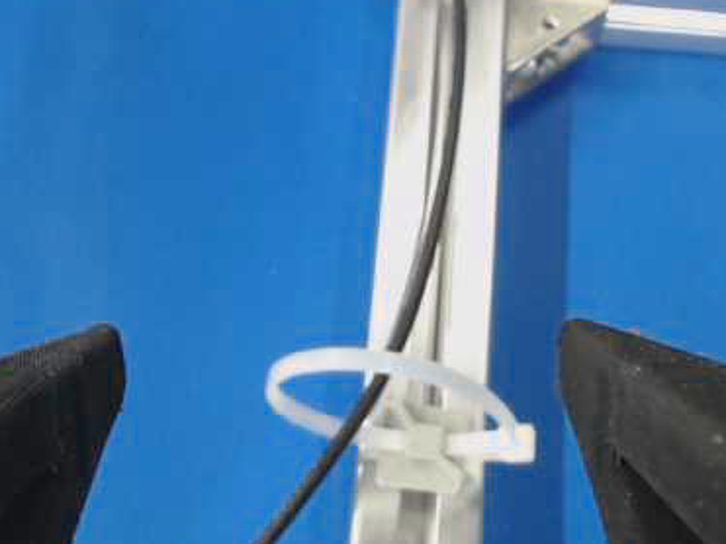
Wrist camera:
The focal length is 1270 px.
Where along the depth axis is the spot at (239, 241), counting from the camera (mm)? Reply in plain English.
Along the camera's viewing axis, the spot at (239, 241) is 347 mm out.
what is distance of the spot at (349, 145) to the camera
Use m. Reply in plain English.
The range from the camera to the spot at (349, 145) is 0.363 m.
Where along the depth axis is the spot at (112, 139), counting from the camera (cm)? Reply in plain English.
From the viewpoint of this photo, the spot at (112, 139) is 36.2 cm away.
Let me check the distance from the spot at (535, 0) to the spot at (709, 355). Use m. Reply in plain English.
The straight-line distance between the spot at (535, 0) and the spot at (709, 355) is 0.108 m.
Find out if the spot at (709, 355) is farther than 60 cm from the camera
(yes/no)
no
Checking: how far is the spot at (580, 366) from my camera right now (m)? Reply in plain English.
Along the camera's viewing axis, the spot at (580, 366) is 0.147 m out.
